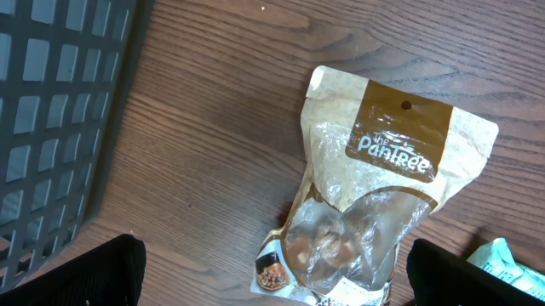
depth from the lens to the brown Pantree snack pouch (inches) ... 8.3
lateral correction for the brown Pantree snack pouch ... right
